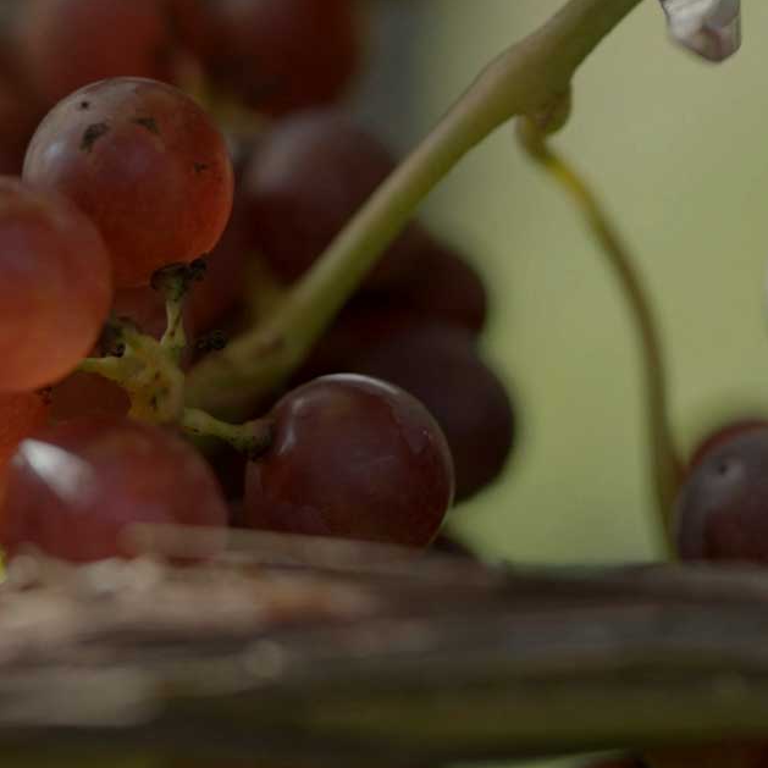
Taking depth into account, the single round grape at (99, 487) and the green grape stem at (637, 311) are 64 mm apart.
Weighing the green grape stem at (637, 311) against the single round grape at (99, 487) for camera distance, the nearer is the single round grape.
